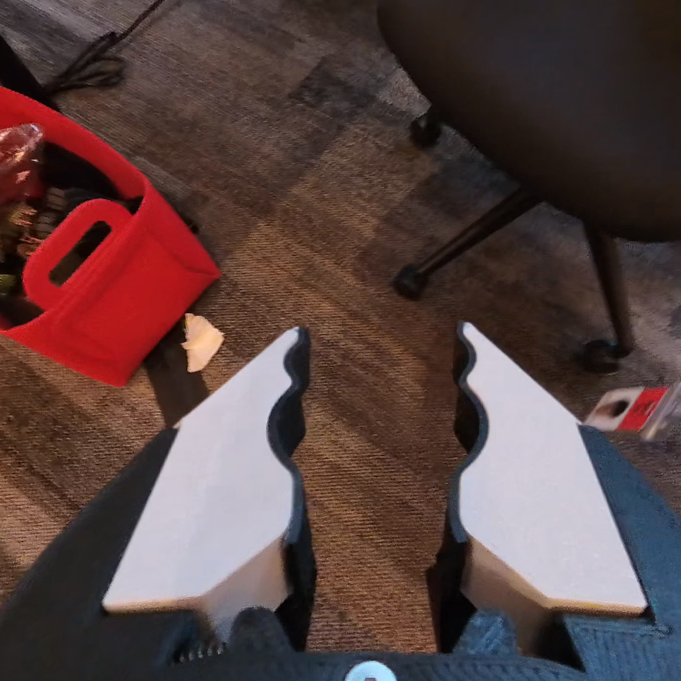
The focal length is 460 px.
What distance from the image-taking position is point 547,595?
0.058 meters

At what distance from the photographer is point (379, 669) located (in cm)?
5.0

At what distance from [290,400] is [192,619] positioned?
0.049m

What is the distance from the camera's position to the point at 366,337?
913 millimetres

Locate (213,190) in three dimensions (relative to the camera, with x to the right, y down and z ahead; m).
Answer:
(-0.275, -0.329, 1.091)

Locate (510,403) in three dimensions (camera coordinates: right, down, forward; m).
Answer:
(0.037, 0.014, 0.095)

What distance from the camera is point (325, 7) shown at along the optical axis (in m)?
1.290

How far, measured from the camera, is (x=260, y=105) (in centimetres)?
117.7

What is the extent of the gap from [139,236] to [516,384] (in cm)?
76.1

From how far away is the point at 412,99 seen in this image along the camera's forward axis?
44.88 inches

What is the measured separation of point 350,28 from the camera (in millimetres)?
1254

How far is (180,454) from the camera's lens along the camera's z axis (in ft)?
0.292

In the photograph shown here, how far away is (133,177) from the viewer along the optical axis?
2.620 ft

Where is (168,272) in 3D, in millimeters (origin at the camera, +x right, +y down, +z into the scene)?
(-291, -114, 841)

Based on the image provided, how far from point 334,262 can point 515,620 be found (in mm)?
948

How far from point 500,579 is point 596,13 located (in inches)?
27.23
